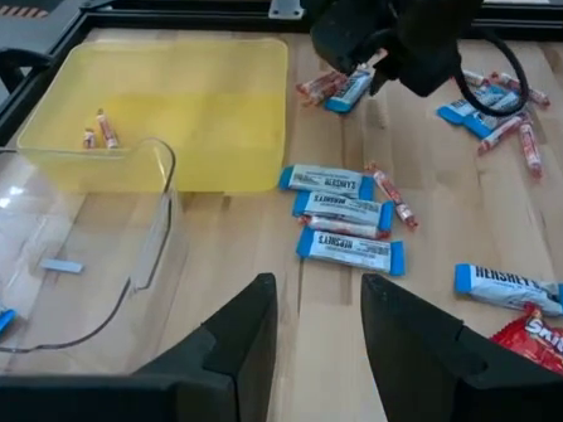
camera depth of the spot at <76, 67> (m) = 0.480
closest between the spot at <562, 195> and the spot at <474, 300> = spot at <474, 300>
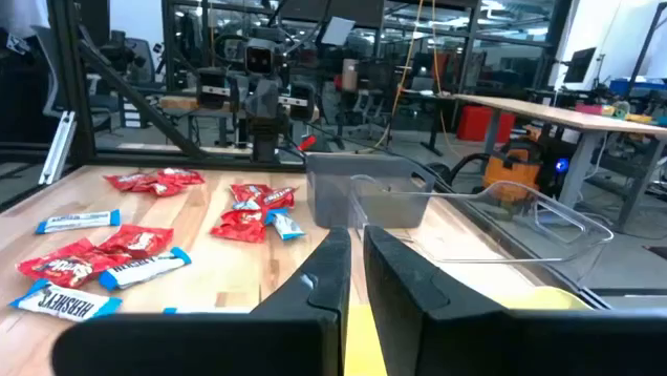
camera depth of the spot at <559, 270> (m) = 0.438
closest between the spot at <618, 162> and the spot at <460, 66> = spot at <618, 162>
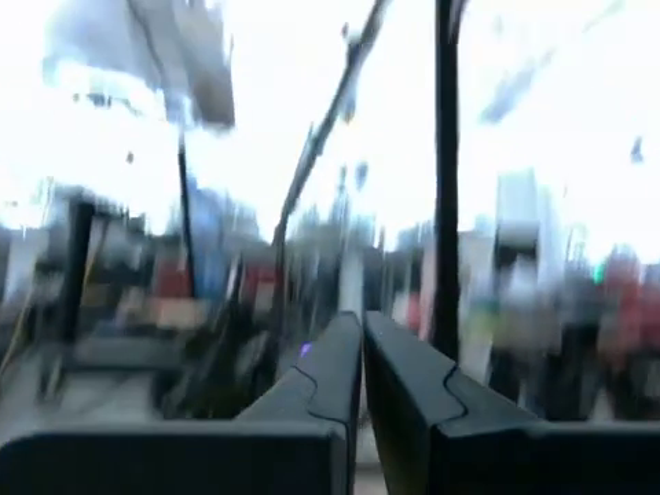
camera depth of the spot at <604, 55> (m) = 2.828
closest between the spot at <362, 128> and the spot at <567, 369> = spot at <567, 369>
